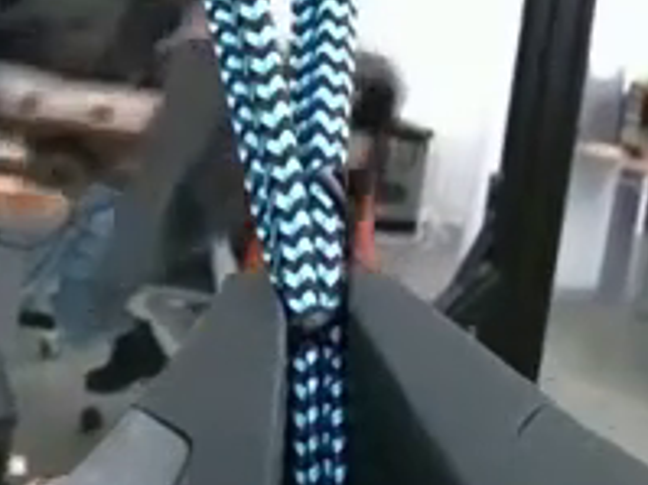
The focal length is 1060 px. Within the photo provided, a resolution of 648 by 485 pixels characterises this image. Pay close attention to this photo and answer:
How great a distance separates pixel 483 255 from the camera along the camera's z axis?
691mm

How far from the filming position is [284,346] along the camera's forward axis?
89 millimetres

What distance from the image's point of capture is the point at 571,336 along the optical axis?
4.33 metres

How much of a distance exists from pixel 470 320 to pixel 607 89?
3.86 m

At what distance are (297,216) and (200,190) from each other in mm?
179

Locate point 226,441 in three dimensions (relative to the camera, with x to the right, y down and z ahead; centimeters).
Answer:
(-0.7, 1.3, 7.0)

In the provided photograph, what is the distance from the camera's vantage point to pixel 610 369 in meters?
4.00

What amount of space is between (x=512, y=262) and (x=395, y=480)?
2.049ft

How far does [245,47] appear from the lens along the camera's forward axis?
0.10 metres

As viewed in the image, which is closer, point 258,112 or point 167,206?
point 258,112

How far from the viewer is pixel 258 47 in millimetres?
101

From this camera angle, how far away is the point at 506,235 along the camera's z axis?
2.252 feet

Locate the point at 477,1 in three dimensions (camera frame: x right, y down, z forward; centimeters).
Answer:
(65.7, -106.2, 465.3)

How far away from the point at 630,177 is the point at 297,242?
13.810 feet

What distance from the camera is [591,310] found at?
183.84 inches

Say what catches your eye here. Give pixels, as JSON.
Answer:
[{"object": "strands", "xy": [314, 398]}]
